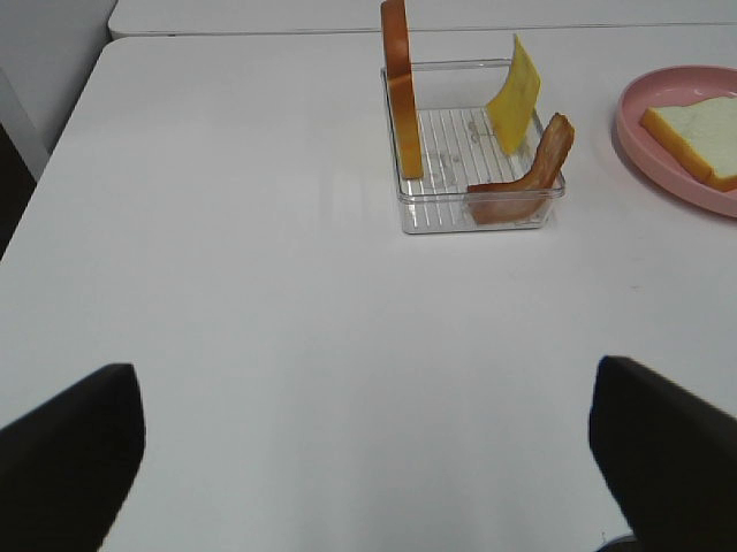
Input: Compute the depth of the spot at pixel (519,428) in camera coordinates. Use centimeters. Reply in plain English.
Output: 37.1 centimeters or so.
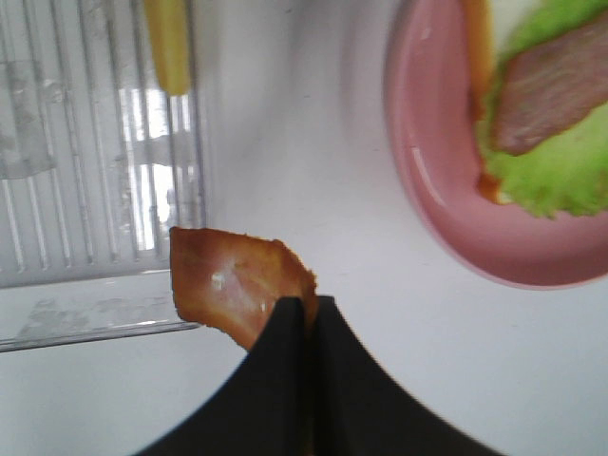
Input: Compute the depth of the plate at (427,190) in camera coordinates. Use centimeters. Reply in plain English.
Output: 24.8 centimeters or so.
